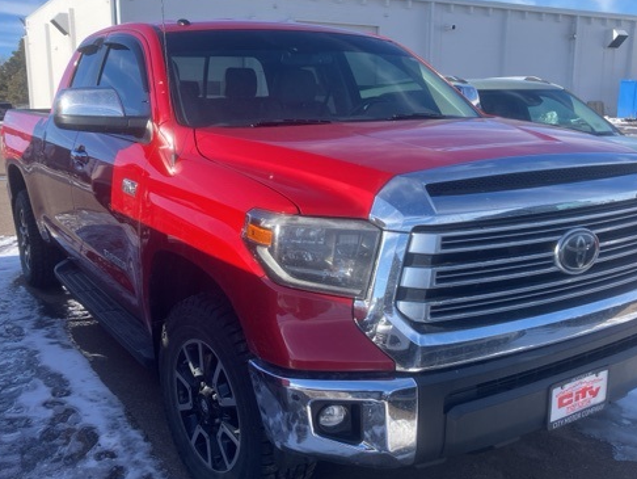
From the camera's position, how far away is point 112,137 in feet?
12.2

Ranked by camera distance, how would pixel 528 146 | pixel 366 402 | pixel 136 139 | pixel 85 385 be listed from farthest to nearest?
pixel 85 385 → pixel 136 139 → pixel 528 146 → pixel 366 402

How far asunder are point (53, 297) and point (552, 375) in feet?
14.7

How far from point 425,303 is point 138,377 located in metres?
2.53

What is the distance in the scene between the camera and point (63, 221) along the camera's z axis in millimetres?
4667

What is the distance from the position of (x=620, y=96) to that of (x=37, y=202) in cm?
2577

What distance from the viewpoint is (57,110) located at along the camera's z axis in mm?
3565

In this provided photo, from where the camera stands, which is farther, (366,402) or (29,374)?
(29,374)

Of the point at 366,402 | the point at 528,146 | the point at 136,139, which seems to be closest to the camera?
the point at 366,402

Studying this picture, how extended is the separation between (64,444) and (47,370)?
1.01 m

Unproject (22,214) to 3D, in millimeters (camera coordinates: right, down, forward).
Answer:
(-2451, -206, 6028)

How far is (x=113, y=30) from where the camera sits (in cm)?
440

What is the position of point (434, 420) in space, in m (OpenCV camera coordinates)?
(0.37, 0.57, 2.29)

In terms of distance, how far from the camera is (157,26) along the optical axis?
12.7 ft

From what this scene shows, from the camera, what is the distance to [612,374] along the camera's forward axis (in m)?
2.72

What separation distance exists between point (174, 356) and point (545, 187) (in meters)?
1.63

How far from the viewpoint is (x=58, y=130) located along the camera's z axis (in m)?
4.70

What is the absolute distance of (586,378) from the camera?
2626 millimetres

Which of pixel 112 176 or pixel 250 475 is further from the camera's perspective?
pixel 112 176

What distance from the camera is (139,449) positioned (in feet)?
11.2

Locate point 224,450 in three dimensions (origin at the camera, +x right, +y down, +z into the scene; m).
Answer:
(-0.37, 0.84, 2.86)

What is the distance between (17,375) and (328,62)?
8.44 feet

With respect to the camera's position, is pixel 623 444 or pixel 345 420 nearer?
pixel 345 420
